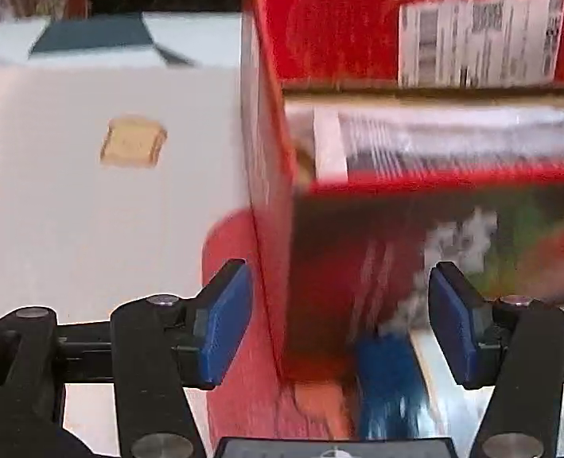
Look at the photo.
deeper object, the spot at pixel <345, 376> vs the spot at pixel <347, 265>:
The spot at pixel <345, 376>
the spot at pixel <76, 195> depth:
34.9 centimetres
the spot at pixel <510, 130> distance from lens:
36.1 centimetres
